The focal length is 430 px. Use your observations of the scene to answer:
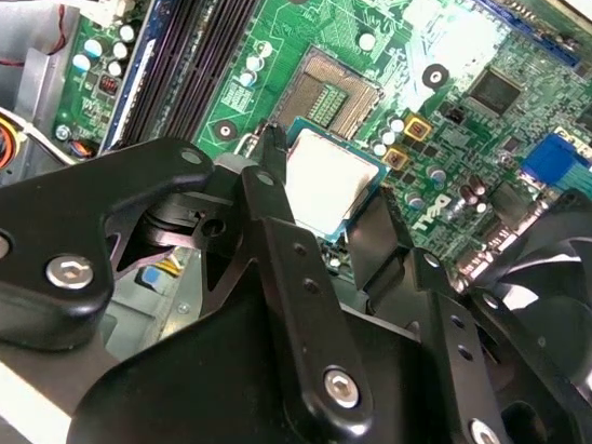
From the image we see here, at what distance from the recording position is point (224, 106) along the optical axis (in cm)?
21.2

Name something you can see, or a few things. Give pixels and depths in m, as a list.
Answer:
- black fan [586, 297]: 0.161 m
- cpu [326, 180]: 0.151 m
- green motherboard [456, 49]: 0.194 m
- bare socket [326, 91]: 0.204 m

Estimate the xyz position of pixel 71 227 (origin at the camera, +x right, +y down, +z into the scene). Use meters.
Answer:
(-0.038, 0.001, 0.071)

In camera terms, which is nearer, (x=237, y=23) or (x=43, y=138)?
(x=237, y=23)

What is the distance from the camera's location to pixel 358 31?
19.1 cm

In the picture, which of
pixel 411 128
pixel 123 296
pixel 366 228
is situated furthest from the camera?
pixel 123 296

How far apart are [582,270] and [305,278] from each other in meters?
0.145

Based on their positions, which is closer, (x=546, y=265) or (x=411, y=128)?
(x=546, y=265)

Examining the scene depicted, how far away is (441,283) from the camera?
0.115m

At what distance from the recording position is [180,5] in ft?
0.597

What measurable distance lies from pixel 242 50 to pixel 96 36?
0.218ft

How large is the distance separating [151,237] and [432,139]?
0.163 m

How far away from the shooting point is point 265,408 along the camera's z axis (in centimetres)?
6.2

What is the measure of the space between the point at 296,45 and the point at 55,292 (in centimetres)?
16.7

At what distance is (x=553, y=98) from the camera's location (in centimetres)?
20.5

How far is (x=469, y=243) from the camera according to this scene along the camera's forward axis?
0.253 meters

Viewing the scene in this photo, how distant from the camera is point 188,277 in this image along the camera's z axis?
0.701 feet

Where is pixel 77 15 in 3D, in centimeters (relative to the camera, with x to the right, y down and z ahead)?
(-10.3, -9.7, 19.6)
